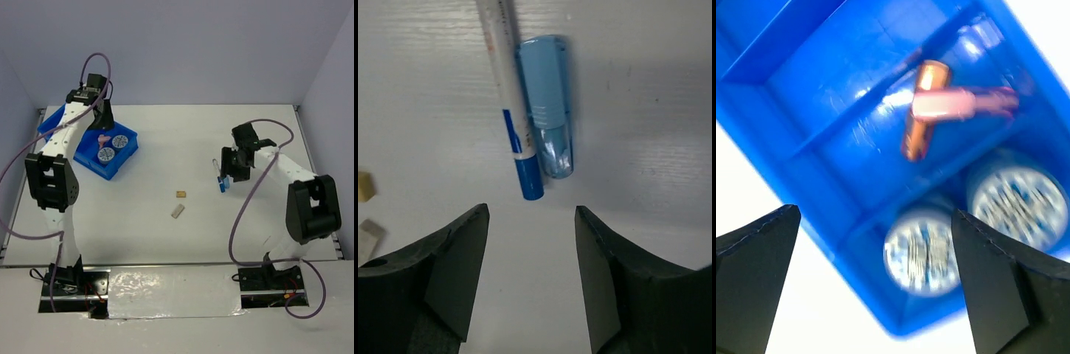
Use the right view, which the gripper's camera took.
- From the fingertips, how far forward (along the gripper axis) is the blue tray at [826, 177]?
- Roughly 10.0 cm ahead of the tips.
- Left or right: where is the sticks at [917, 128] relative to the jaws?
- Looks like right.
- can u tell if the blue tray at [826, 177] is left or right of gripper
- Left, as far as I can tell.
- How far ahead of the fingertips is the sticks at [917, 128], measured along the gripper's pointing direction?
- Looks like 11.8 cm.
